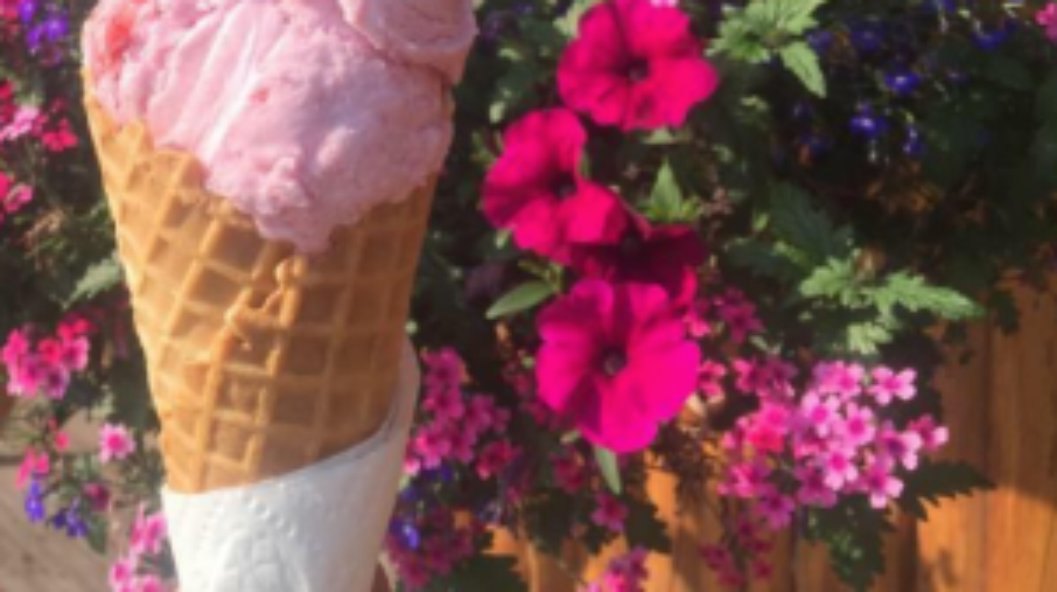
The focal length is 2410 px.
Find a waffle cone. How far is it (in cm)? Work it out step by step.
Pixel: (253, 317)
Edge pixels: (89, 89), (358, 443)
Size in pixels = √((358 − 89)² + (443 − 89)²) = 445 px
True size ≈ 8.7 cm
Depth = focal length × true size / size in pixels = 2410 × 8.7 / 445 = 47.1 cm
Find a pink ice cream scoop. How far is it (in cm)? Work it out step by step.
Pixel: (288, 57)
Edge pixels: (103, 1), (449, 110)
Size in pixels = √((449 − 103)² + (110 − 1)²) = 363 px
True size ≈ 6.9 cm
Depth = focal length × true size / size in pixels = 2410 × 6.9 / 363 = 45.8 cm
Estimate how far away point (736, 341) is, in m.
0.52
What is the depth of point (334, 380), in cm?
47.3
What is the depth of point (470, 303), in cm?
54.7
